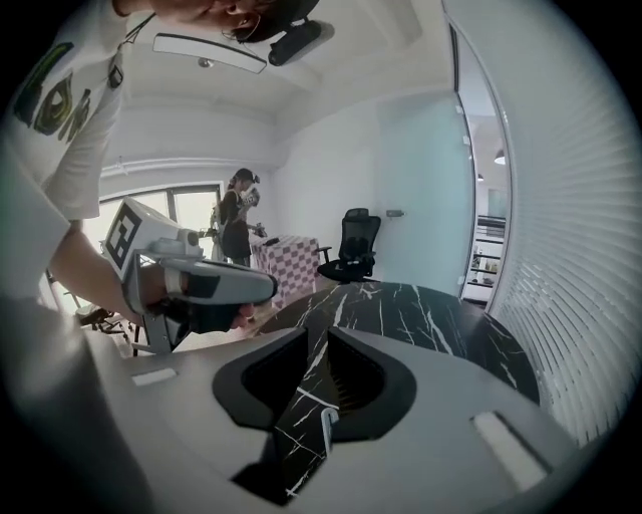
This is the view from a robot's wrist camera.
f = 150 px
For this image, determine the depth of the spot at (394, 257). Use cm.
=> The distance from the camera to the spot at (394, 257) is 170.2 centimeters.
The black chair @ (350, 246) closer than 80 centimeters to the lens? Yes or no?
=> No
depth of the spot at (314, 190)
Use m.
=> The distance from the camera to the spot at (314, 190) is 2.250 meters.
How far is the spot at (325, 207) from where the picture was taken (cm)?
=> The spot at (325, 207) sits 219.2 centimeters from the camera.
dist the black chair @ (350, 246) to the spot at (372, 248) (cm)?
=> Going straight from the black chair @ (350, 246) to the spot at (372, 248) covers 29.0 centimeters.
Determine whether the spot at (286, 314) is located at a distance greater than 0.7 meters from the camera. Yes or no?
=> No
